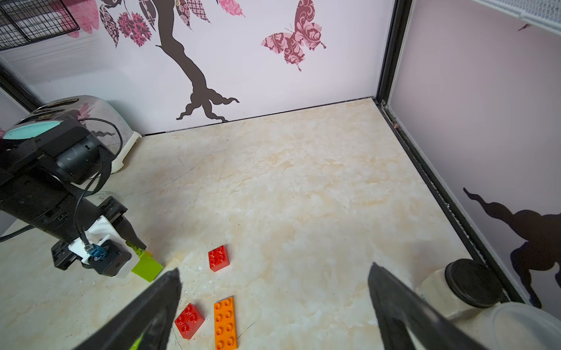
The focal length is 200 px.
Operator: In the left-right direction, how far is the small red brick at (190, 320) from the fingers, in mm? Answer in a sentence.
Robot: The arm's lateral step to align the jaws with the small red brick at (190, 320) is 134 millimeters to the left.
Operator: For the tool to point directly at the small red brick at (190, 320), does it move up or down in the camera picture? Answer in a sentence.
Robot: To point right at the small red brick at (190, 320), the image-frame shift for the gripper is down.
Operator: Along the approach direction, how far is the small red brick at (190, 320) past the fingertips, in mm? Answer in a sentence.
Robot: In the gripper's forward direction, the gap from the tips to the small red brick at (190, 320) measures 114 millimeters.
